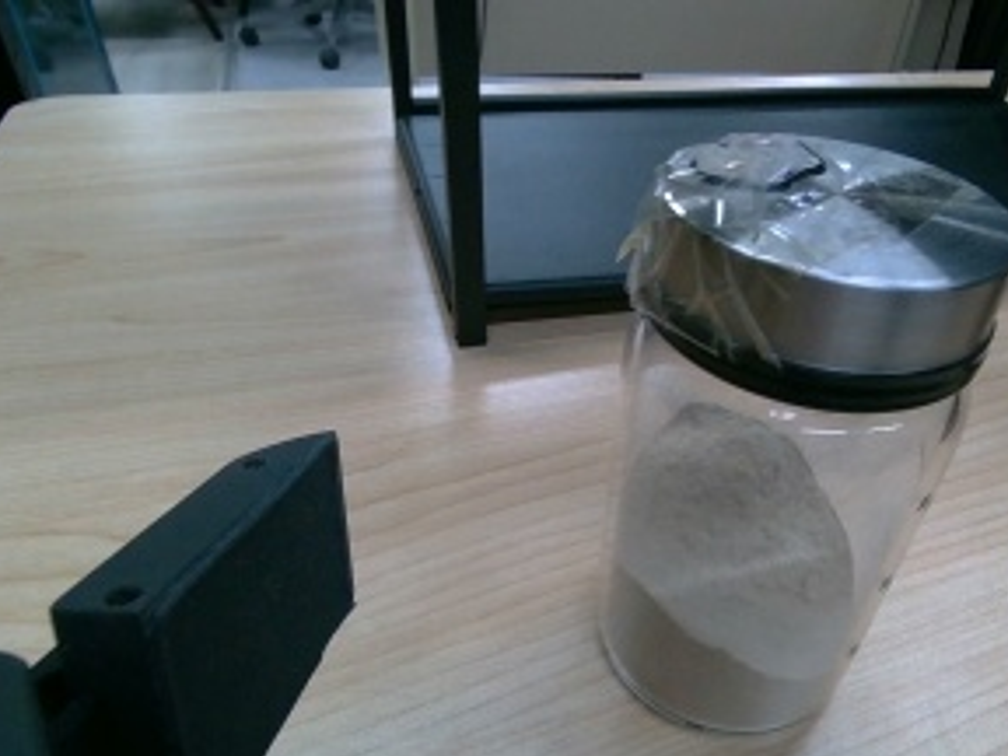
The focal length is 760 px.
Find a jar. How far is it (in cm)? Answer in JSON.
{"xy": [820, 253], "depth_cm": 9.9}
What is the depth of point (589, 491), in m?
0.211
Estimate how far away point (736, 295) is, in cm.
10.1
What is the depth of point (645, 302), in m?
0.117
